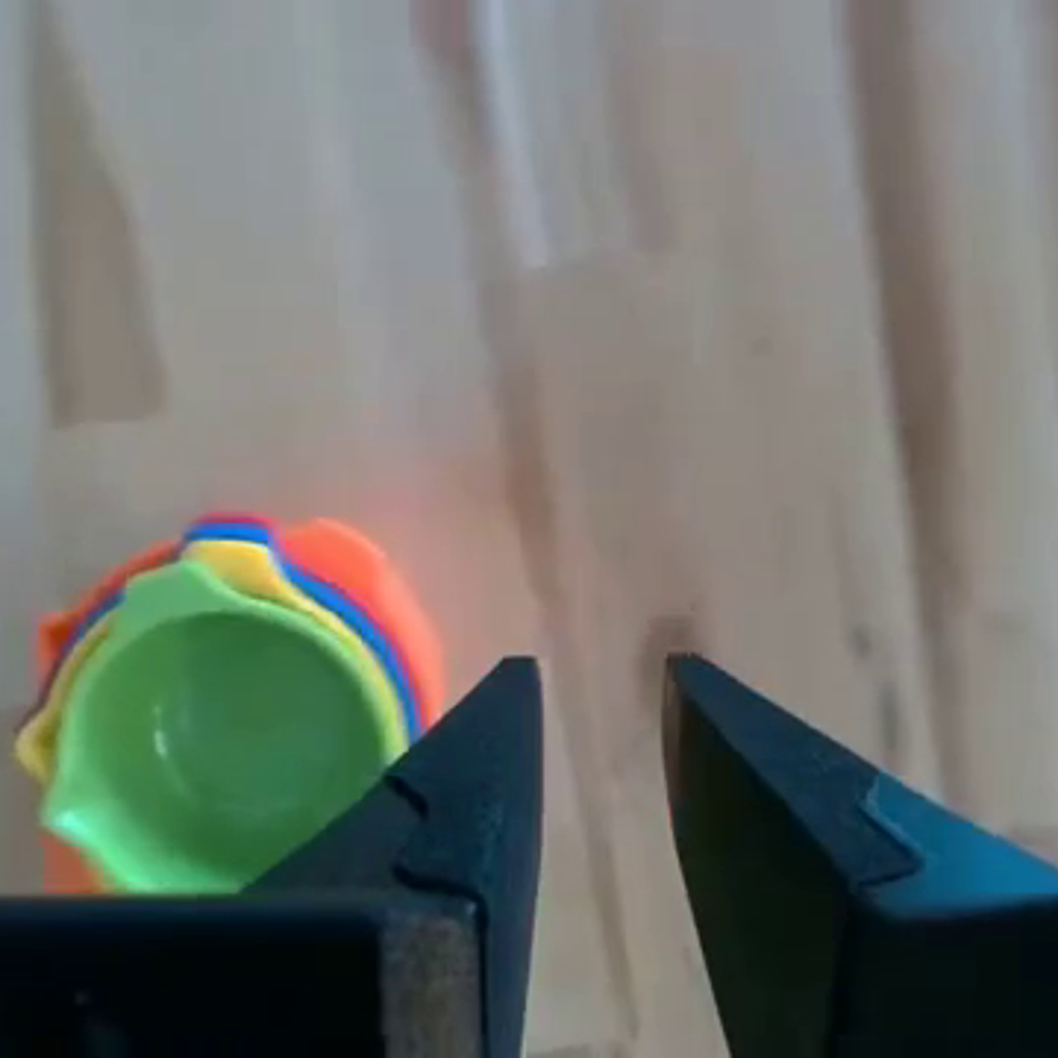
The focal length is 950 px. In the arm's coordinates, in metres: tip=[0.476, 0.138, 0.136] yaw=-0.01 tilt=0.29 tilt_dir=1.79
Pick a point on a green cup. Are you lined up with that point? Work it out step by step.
Green cup: at (218, 736)
Where the gripper would land: (598, 565)
Offset right in the image ≈ -0.078 m
Offset up in the image ≈ -0.030 m
Image right, in the arm's axes = (cos(yaw), sin(yaw)) = (cos(-0.01), sin(-0.01)) = (1.000, -0.010)
Image up, in the arm's axes = (-sin(yaw), cos(yaw)) = (0.010, 1.000)
Move = offset right × image right + offset up × image up = -0.078 × (1.000, -0.010) + (-0.030) × (0.010, 1.000) = (-0.078, -0.029) m
Target = tip + move = (0.476, 0.138) + (-0.078, -0.029) = (0.398, 0.109) m
Distance to move = √((-0.078)² + (-0.029)²) = 0.083 m
Lined up (within 0.02 m)? 0.083 ≥ 0.02, so no
